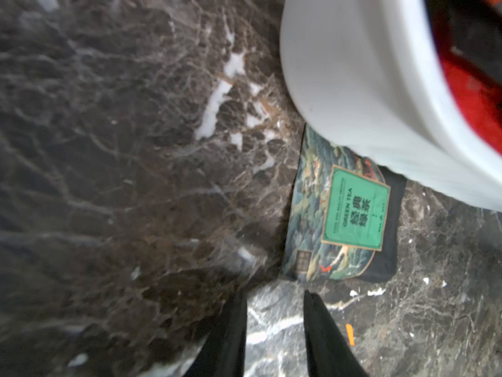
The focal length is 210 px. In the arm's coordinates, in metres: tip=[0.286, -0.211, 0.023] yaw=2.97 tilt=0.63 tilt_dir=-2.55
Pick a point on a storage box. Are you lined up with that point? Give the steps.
Storage box: pixel (354, 98)
Where the gripper would land, going straight down: (266, 292)
Gap right in the picture ≈ 0.008 m
Gap up in the picture ≈ 0.076 m
Picture right, in the arm's axes = (cos(yaw), sin(yaw)) = (cos(2.97), sin(2.97)) = (-0.985, 0.171)
Picture up, in the arm's axes = (-sin(yaw), cos(yaw)) = (-0.171, -0.985)
Move = gap right × picture right + gap up × picture up = 0.008 × (-0.985, 0.171) + 0.076 × (-0.171, -0.985) = (-0.021, -0.073) m
Target = tip + move = (0.286, -0.211) + (-0.021, -0.073) = (0.265, -0.284) m
Length of the move = √((-0.021)² + (-0.073)²) = 0.076 m
Lined up (within 0.02 m)? 0.076 ≥ 0.02, so no
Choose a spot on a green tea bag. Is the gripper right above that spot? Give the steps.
Green tea bag: pixel (338, 221)
Where the gripper would land, going straight down: (266, 292)
Gap right in the picture ≈ 0.037 m
Gap up in the picture ≈ 0.031 m
Picture right, in the arm's axes = (cos(yaw), sin(yaw)) = (cos(2.97), sin(2.97)) = (-0.985, 0.171)
Picture up, in the arm's axes = (-sin(yaw), cos(yaw)) = (-0.171, -0.985)
Move = gap right × picture right + gap up × picture up = 0.037 × (-0.985, 0.171) + 0.031 × (-0.171, -0.985) = (-0.042, -0.024) m
Target = tip + move = (0.286, -0.211) + (-0.042, -0.024) = (0.244, -0.235) m
Length of the move = √((-0.042)² + (-0.024)²) = 0.048 m
Lined up (within 0.02 m)? 0.048 ≥ 0.02, so no
